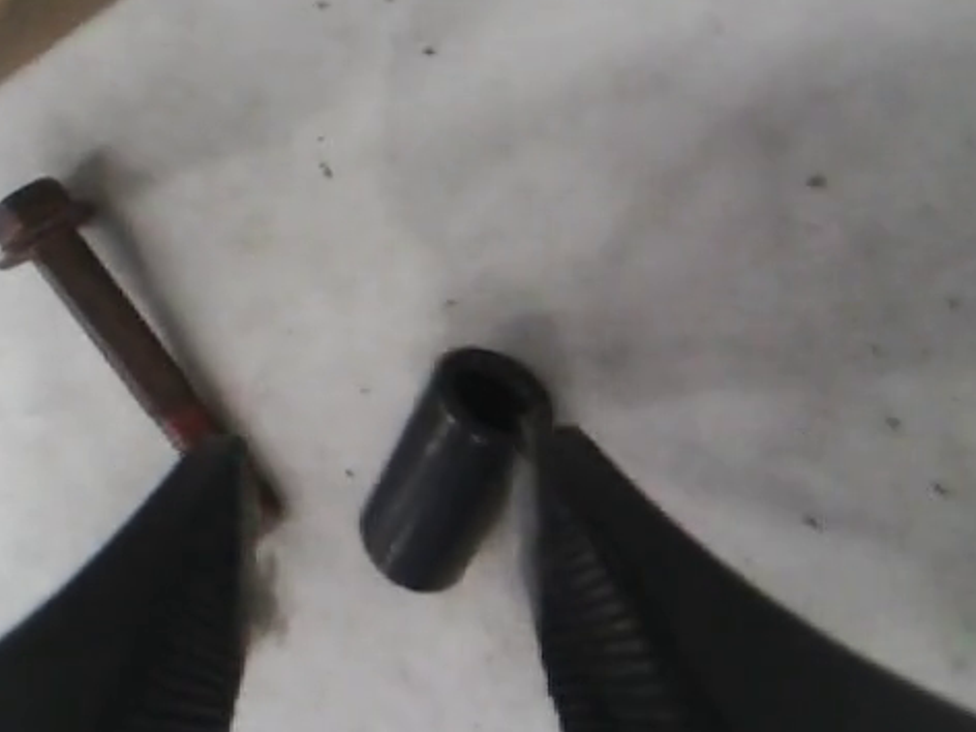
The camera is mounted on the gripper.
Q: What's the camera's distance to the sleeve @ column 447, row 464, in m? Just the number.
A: 0.137
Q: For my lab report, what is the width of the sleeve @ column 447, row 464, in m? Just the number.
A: 0.017
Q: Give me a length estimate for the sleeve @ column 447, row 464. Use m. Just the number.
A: 0.037
